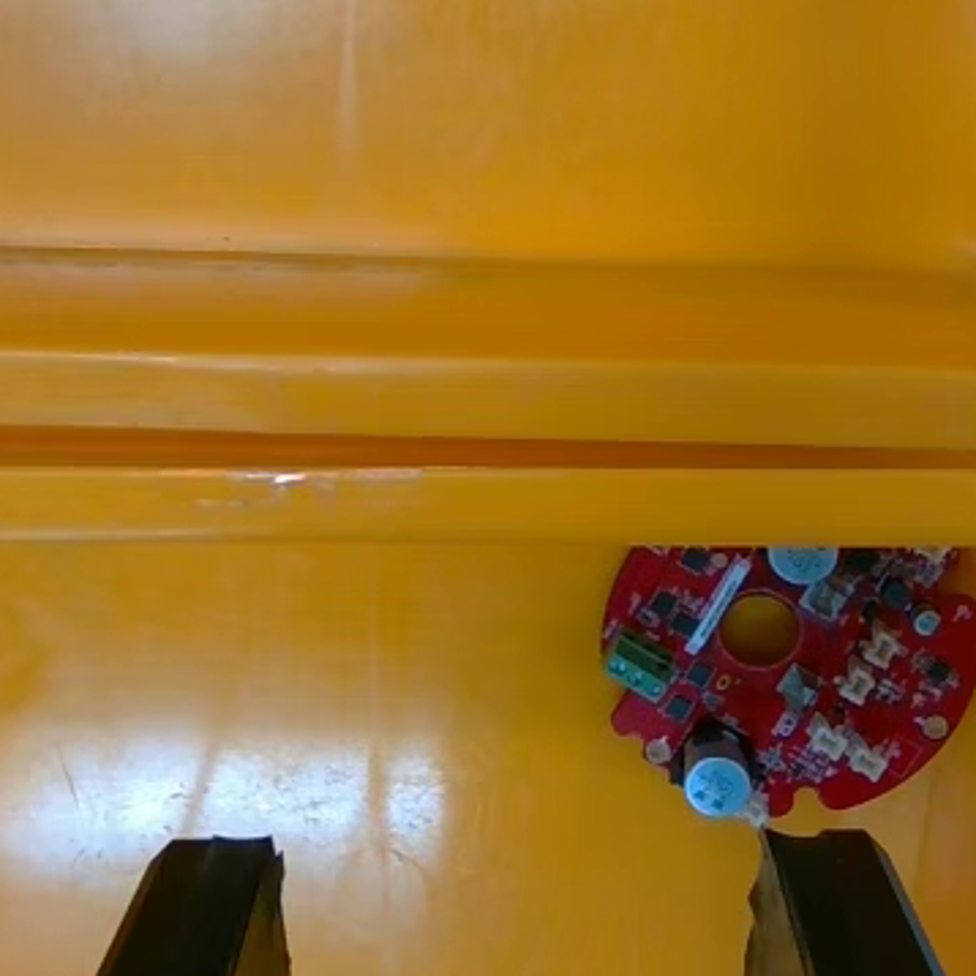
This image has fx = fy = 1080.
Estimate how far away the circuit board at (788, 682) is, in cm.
26.2
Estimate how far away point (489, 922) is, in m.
0.30
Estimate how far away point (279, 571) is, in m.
0.27
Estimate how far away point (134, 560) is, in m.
0.27
